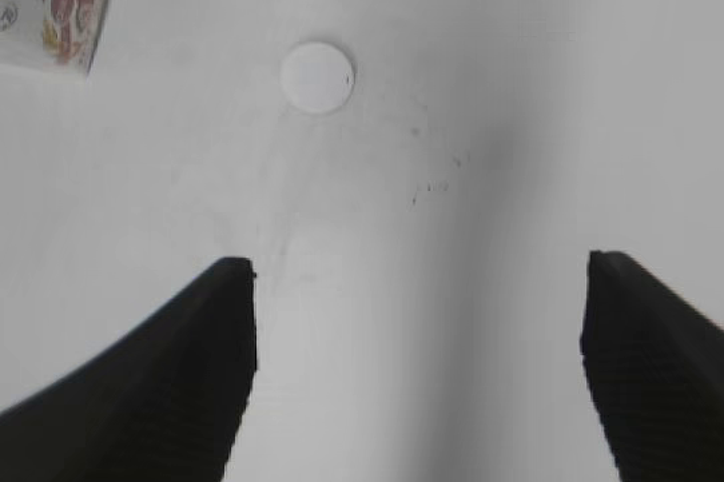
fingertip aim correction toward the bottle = 6 inches left / 1 inch up
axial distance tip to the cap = 10 inches
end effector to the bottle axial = 7 inches
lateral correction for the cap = 2 inches left
